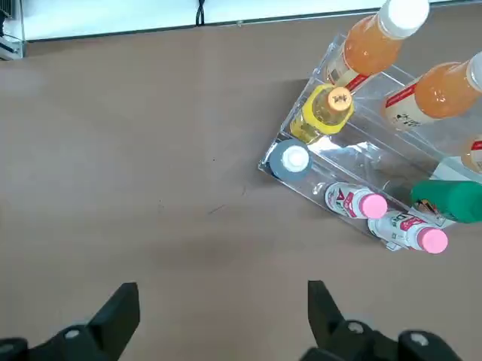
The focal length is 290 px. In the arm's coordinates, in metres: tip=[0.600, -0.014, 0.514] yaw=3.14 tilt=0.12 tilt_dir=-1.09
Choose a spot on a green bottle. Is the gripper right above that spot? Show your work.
Green bottle: at (450, 199)
Spot straight below the gripper: (251, 203)
Offset right in the picture: about 0.307 m
Offset up in the picture: about 0.021 m
Picture right, in the arm's axes = (cos(yaw), sin(yaw)) = (cos(3.14), sin(3.14)) = (-1.000, 0.002)
Picture up, in the arm's axes = (-sin(yaw), cos(yaw)) = (-0.002, -1.000)
Move = offset right * picture right + offset up * picture up = 0.307 * (-1.000, 0.002) + 0.021 * (-0.002, -1.000) = (-0.307, -0.020) m
Goal = tip + move = (0.600, -0.014) + (-0.307, -0.020) = (0.293, -0.034) m
Distance to move = sqrt((-0.307)^2 + (-0.020)^2) = 0.308 m
Lined up (within 0.02 m)? 0.308 >= 0.02, so no
